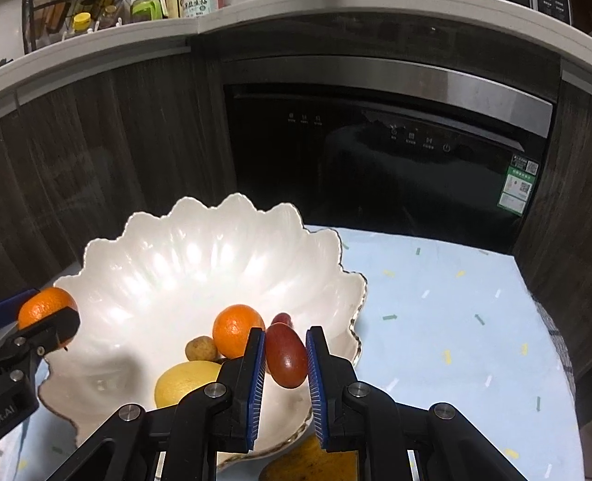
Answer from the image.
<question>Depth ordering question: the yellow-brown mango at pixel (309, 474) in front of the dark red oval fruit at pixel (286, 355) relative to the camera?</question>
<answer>No.</answer>
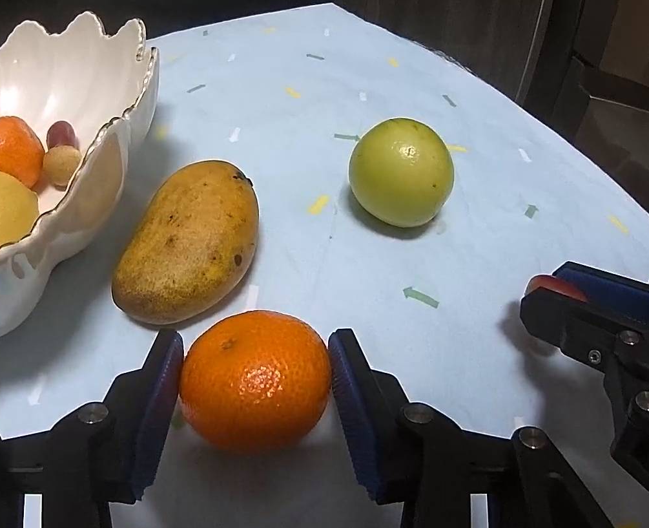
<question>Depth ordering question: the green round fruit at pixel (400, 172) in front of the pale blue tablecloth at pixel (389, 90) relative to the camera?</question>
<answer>Yes.</answer>
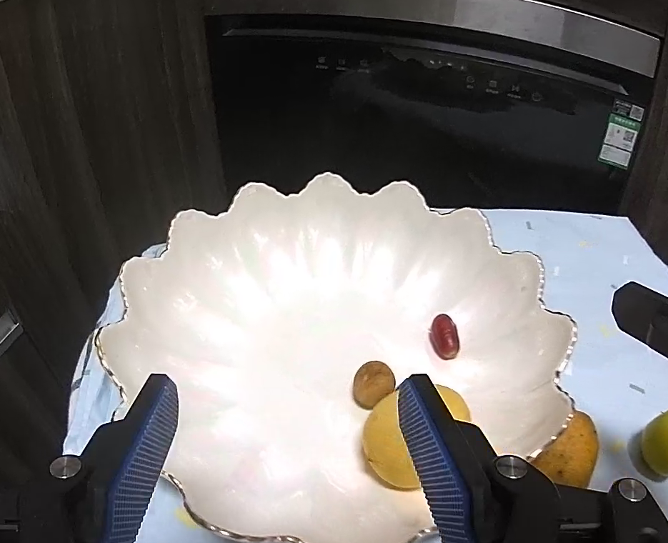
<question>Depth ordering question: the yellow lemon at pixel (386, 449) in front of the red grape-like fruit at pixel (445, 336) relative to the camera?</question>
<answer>Yes.</answer>
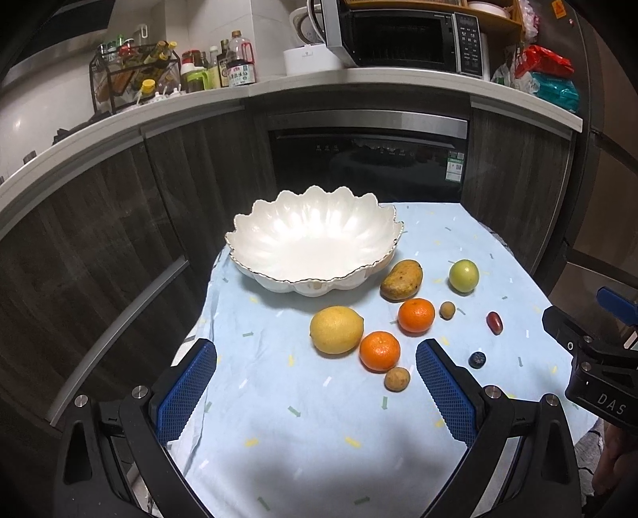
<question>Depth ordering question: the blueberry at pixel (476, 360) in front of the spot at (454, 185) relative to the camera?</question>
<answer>Yes.</answer>
